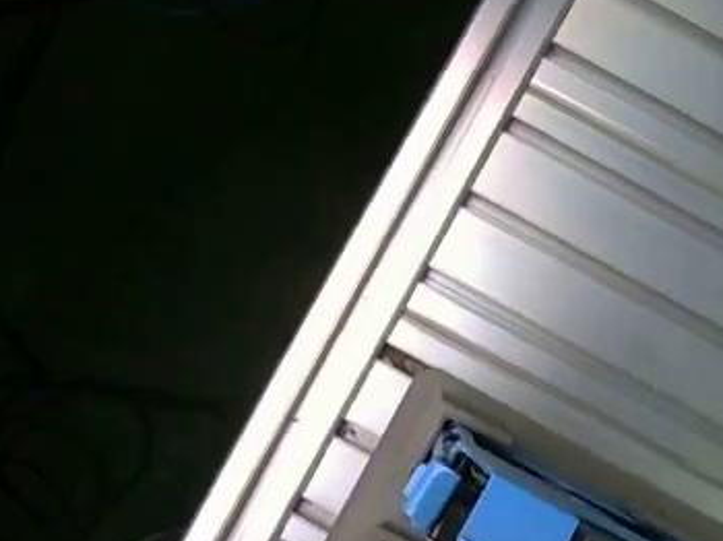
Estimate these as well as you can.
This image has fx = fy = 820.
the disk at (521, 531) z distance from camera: 206 mm
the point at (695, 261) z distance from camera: 362 mm
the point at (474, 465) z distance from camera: 221 mm
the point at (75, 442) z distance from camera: 1243 mm
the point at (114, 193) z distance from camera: 1258 mm
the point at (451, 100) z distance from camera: 378 mm
